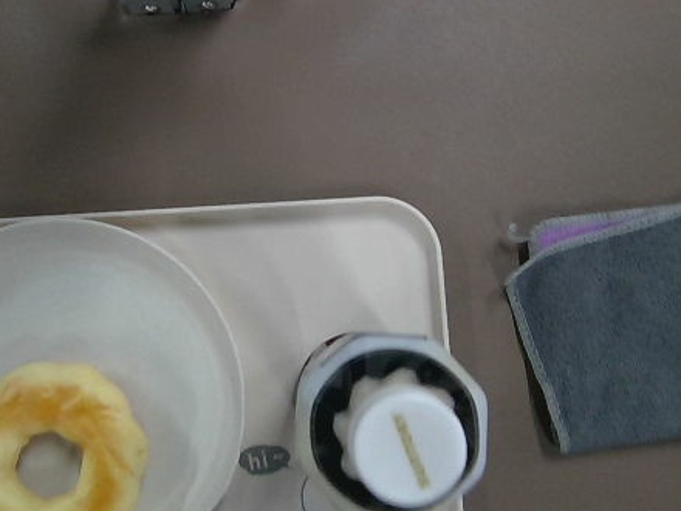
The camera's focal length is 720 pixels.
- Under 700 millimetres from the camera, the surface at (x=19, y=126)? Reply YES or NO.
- YES.
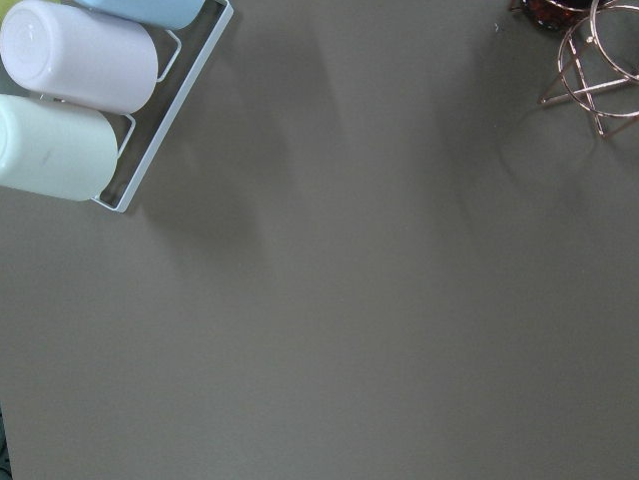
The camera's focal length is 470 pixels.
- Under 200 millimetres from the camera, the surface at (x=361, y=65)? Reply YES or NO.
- NO.
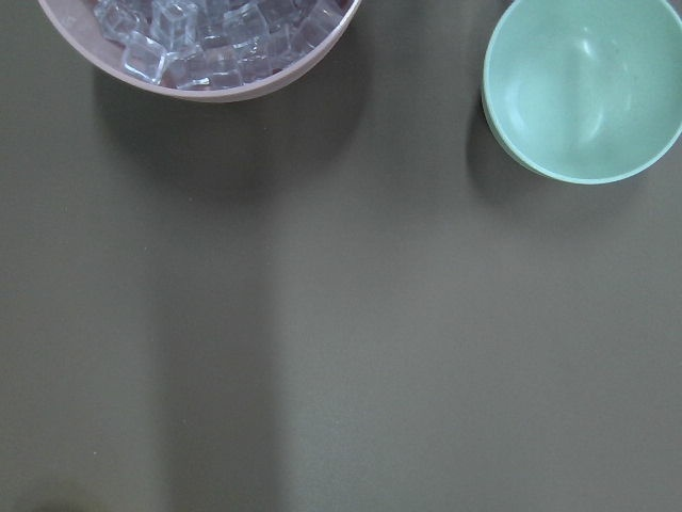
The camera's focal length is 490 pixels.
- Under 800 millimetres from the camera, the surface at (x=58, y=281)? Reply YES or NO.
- YES.
